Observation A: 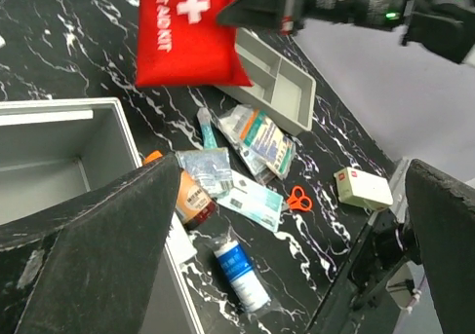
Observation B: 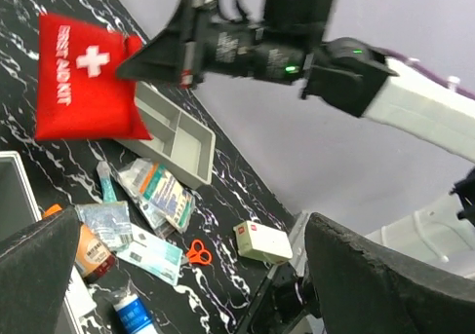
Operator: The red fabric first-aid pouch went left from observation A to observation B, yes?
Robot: yes
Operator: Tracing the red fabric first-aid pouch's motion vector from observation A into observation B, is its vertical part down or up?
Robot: down
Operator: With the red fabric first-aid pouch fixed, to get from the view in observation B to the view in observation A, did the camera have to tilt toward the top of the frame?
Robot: no
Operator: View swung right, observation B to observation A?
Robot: no
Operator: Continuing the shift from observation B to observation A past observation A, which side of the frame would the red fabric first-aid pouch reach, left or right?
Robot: right
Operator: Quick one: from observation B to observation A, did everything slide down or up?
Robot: up
